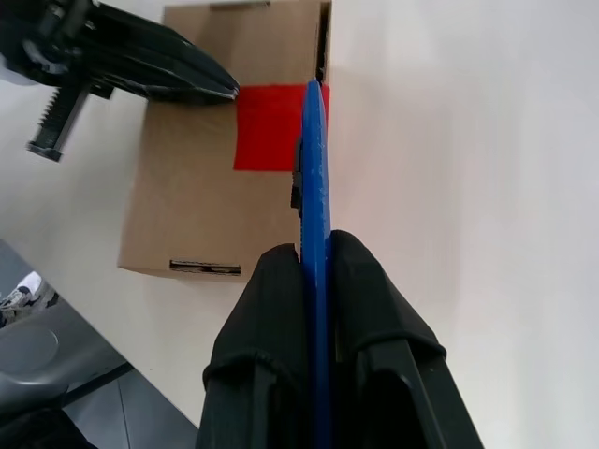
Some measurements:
<question>How far away does point x=460, y=142 sit from the point where this was shot? Measure in inches.</question>
<answer>About 8.5 inches.</answer>
<question>How long would a straight line from point x=175, y=231 to point x=343, y=326 be? Measure in inches.</question>
<answer>Close to 4.4 inches.</answer>
<question>Check whether the distance from the camera to point x=117, y=63 is below 10 inches. (Y/N)</question>
<answer>Y</answer>
<question>What's farther from the viewpoint: point x=343, y=326 or point x=210, y=50?</question>
<answer>That's point x=210, y=50.</answer>
<question>From where this photo was taken, how far away is point x=175, y=231? Measure in inches.</question>
<answer>Its depth is about 6.2 inches.</answer>
<question>How far away from the viewer does point x=38, y=39 sit? Measure in inches.</question>
<answer>5.9 inches from the camera.</answer>
<question>How far off is point x=55, y=152 from whoever took this picture? Measure in inches.</question>
<answer>Roughly 6.7 inches.</answer>
<question>What's the length of the vector from point x=210, y=50 to point x=38, y=39? Measure in inches.</question>
<answer>approx 2.7 inches</answer>
